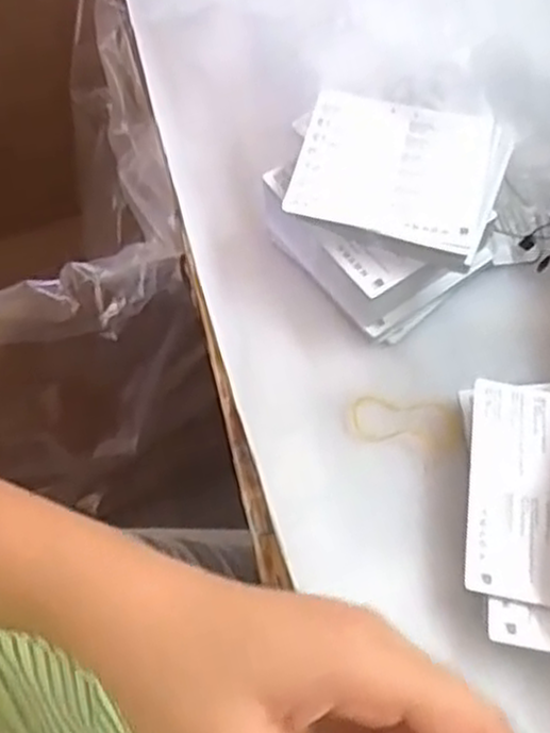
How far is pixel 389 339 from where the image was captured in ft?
1.535

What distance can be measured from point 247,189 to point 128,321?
0.752 feet

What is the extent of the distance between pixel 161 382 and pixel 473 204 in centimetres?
44.4

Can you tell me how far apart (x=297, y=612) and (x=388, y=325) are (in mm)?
232

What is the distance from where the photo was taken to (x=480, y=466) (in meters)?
0.413

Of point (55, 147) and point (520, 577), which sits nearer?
point (520, 577)

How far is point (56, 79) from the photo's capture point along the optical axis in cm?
108.2

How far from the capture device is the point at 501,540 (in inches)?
15.60

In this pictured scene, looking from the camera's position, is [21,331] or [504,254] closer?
[504,254]

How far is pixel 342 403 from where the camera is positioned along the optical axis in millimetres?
455

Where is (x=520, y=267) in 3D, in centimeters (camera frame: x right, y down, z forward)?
(14.5, -6.0, 48.9)

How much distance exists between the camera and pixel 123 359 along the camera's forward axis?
0.754 metres

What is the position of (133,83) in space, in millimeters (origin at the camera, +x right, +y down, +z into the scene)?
(-148, -296, 830)

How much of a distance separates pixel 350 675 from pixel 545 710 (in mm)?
189

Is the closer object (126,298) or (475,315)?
(475,315)

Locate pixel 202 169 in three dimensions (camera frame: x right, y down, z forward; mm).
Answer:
(-47, -129, 529)

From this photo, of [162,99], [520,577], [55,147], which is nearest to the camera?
[520,577]

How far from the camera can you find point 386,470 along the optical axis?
43.7 cm

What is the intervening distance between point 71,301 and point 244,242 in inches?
8.79

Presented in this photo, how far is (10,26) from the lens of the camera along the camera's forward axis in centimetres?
98.0

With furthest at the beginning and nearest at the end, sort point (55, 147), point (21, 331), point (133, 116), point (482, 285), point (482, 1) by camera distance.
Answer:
point (55, 147) > point (133, 116) > point (21, 331) > point (482, 285) > point (482, 1)

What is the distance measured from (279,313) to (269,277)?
0.026 metres

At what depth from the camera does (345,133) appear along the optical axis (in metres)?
0.457
